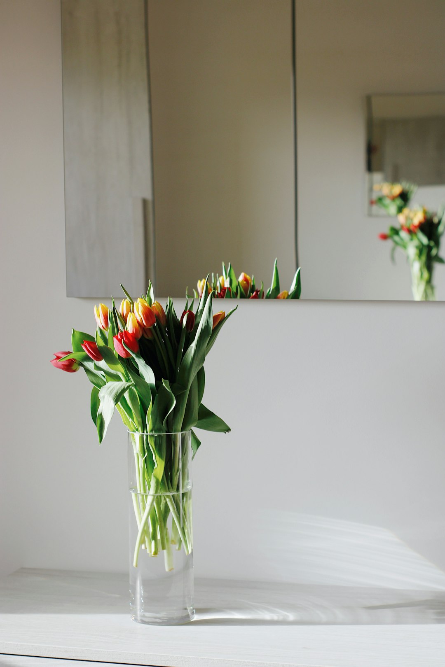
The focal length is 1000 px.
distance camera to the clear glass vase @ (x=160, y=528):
1563 mm
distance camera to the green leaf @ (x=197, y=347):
1532 mm
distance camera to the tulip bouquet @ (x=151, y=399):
1535 mm
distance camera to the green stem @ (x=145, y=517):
1553 mm
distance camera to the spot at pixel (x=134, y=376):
1526 mm
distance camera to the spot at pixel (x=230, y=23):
1712 mm
